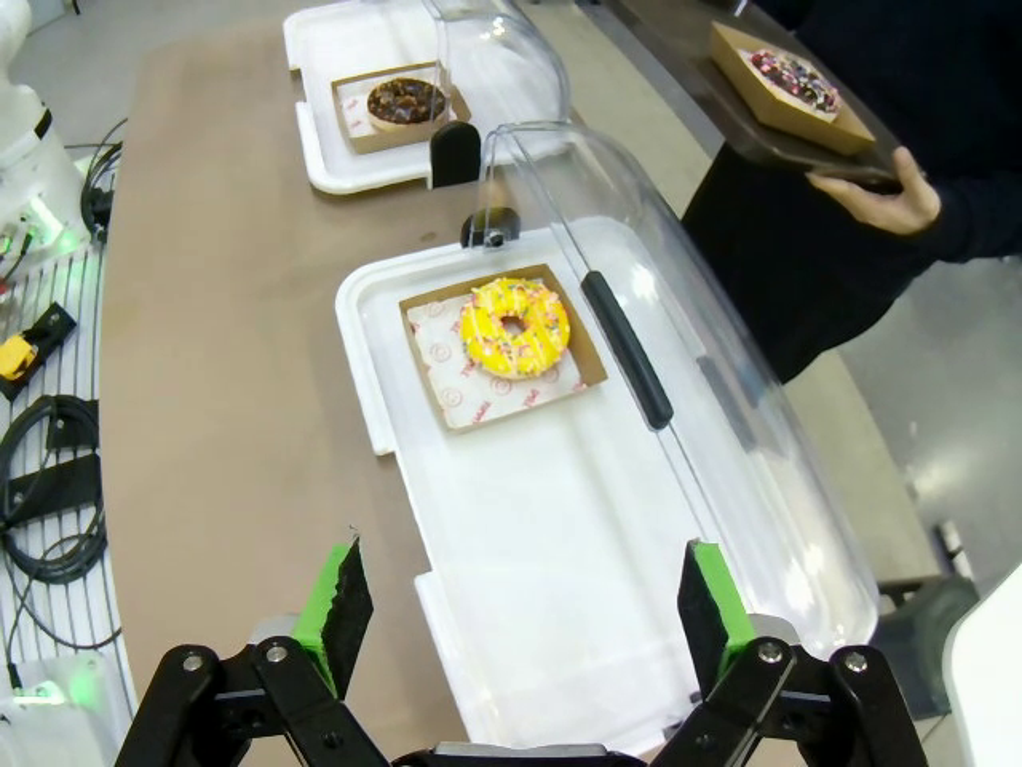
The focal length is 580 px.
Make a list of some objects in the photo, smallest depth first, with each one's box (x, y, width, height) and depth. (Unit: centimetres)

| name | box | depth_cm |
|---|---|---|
| clear plastic dome lid | [469, 123, 409, 534] | 30.3 |
| white plastic tray | [335, 219, 540, 534] | 44.2 |
| yellow frosted donut | [460, 278, 110, 101] | 48.5 |
| brown cardboard box | [399, 264, 208, 167] | 49.6 |
| black and yellow device | [0, 302, 77, 99] | 57.6 |
| chocolate donut | [367, 78, 80, 53] | 61.3 |
| brown cardboard box | [331, 62, 140, 91] | 63.7 |
| white plastic tray | [283, 0, 278, 195] | 71.4 |

